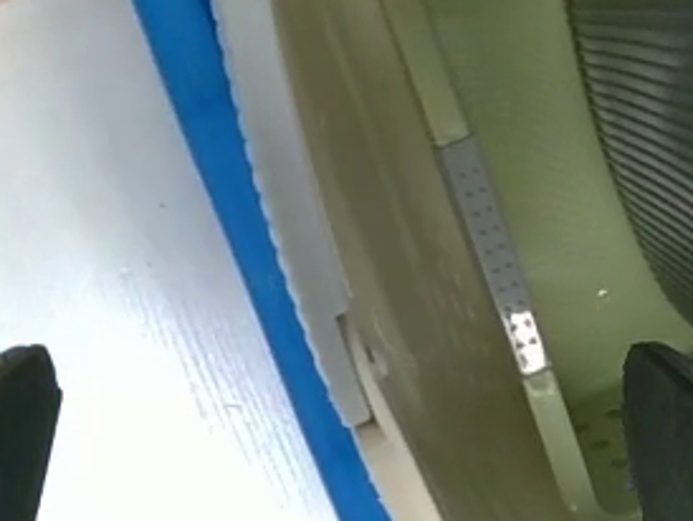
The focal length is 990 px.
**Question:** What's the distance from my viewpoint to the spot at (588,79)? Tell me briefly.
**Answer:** Looks like 40.4 cm.

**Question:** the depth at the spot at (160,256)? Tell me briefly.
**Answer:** I'd estimate 40.7 cm.

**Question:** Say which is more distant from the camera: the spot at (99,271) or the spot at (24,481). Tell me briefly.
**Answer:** The more distant is the spot at (99,271).

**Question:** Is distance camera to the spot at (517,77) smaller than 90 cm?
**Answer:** Yes.

